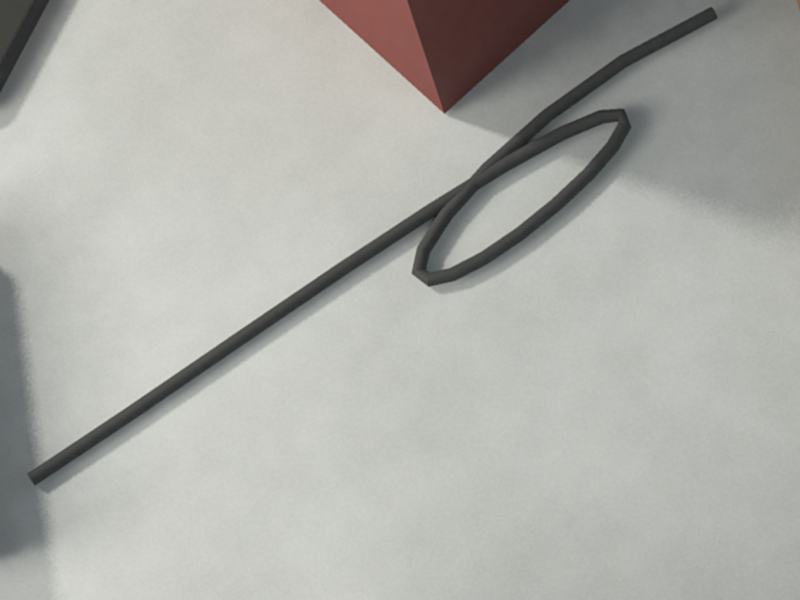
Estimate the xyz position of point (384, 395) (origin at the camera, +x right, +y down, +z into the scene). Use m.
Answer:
(-0.005, 0.029, 0.785)

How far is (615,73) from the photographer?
0.81 m

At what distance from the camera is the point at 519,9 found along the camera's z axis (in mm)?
805

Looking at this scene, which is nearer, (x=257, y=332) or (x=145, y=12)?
(x=257, y=332)

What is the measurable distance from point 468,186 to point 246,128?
0.08 metres

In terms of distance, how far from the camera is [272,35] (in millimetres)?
840

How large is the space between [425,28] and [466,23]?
0.02m

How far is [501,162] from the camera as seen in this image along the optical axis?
804 millimetres

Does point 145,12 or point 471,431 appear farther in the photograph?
point 145,12

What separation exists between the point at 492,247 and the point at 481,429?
5.8 centimetres

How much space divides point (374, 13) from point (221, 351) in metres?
0.11

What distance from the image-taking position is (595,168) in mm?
798

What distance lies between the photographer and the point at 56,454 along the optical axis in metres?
0.79

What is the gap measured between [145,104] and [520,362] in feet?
0.51

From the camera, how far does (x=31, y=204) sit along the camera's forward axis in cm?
83.1

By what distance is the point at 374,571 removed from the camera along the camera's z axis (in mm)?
763

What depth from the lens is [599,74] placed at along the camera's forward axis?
81.0 cm

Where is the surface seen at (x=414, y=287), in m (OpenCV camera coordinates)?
(0.004, -0.004, 0.797)

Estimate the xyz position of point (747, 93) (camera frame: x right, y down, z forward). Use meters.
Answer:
(0.109, -0.064, 0.804)

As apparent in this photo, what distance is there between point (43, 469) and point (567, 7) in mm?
222
